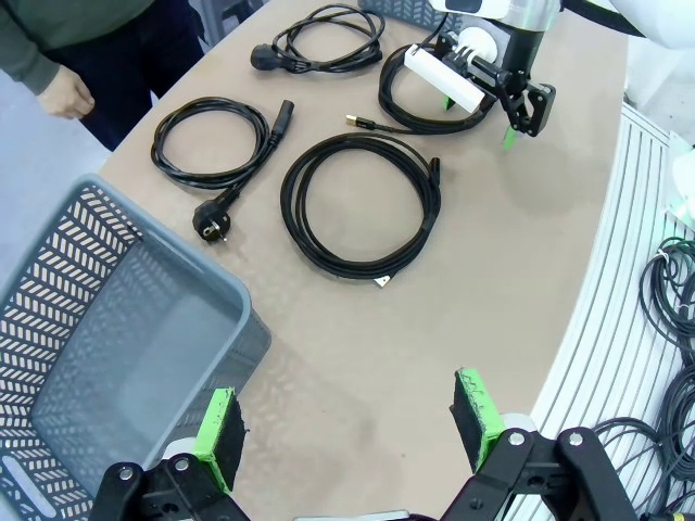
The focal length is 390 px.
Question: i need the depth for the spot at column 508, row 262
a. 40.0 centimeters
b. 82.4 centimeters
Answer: a

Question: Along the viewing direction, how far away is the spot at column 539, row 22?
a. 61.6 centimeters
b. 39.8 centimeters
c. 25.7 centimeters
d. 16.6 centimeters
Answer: c

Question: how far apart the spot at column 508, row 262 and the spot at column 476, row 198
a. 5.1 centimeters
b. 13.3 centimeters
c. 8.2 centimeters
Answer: c

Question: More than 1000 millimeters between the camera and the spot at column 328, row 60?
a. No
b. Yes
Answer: a

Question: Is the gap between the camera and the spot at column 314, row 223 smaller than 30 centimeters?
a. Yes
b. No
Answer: b

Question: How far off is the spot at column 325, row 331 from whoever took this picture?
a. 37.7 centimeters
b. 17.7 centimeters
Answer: a

